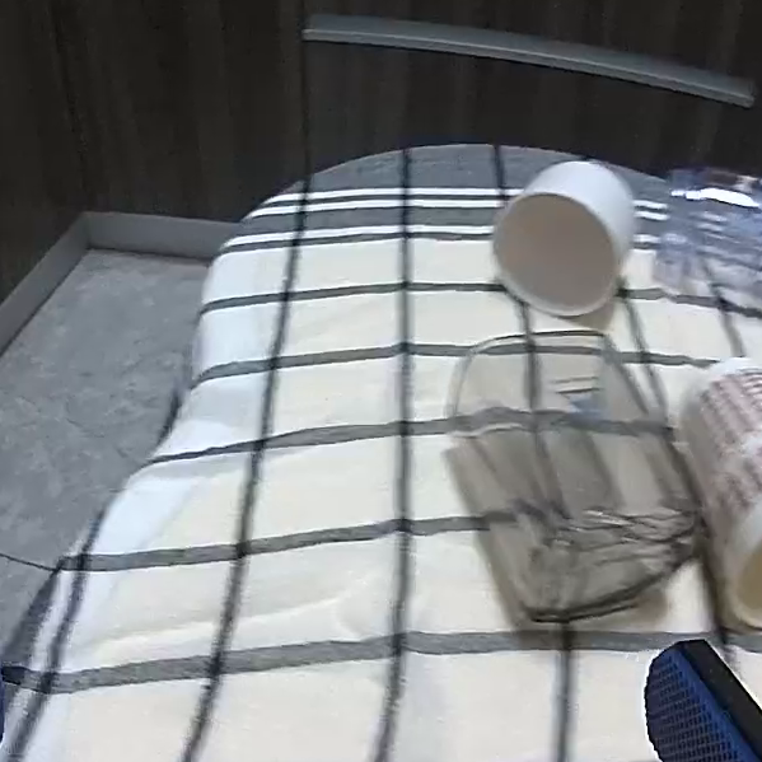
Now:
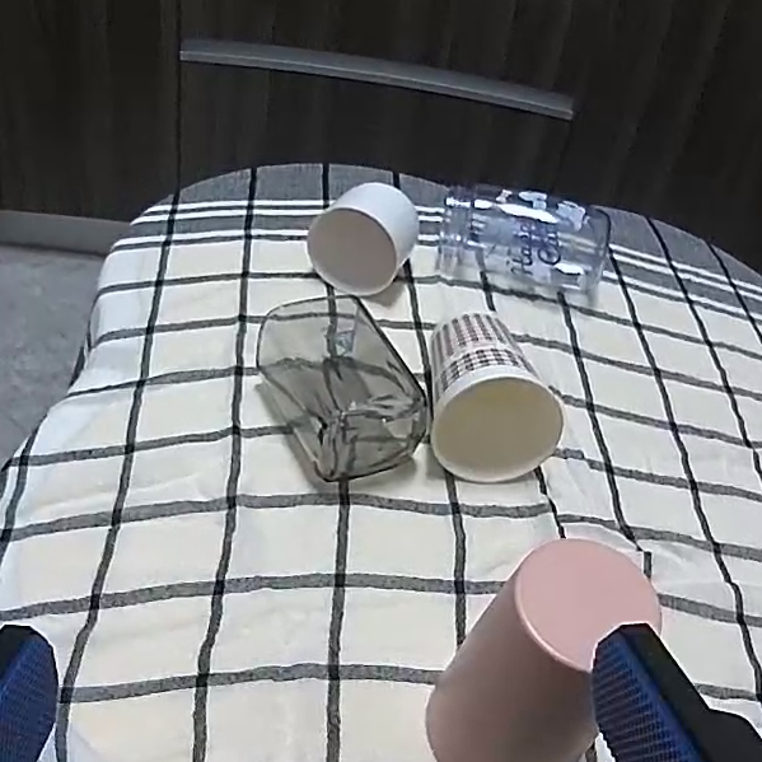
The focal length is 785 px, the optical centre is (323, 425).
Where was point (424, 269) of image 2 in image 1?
[641, 279]
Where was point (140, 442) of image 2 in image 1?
[258, 539]
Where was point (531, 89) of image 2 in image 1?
[703, 71]
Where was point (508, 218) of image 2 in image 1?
[751, 215]
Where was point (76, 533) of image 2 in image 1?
[155, 688]
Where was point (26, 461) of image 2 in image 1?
[86, 563]
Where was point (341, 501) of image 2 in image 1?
[563, 644]
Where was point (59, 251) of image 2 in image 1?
[174, 257]
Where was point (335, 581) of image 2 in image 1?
out of view
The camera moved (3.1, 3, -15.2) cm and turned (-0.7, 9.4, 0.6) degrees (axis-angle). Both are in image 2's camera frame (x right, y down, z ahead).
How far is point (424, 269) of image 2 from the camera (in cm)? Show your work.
Match in image 1: (641, 279)
Lens distortion: too large to triangulate
Depth ~ 58.9 cm
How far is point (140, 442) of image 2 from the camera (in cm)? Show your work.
Match in image 1: (258, 539)
Lens distortion: small
Corrected for the turn = (258, 539) rotated by (0.7, -9.4, -0.6) degrees = (127, 534)
Parallax in y = 534 - 442 = 92 px
Pixels from centre = 534 - 425 = 109 px
Depth = (focal length * move down - pixels from centre * move ahead) / parallax = (785 * 3 - 109 * (-15.2)) / 92 = (2355 - (-1656.8)) / 92 = 4011.8 / 92 = 43.6 cm
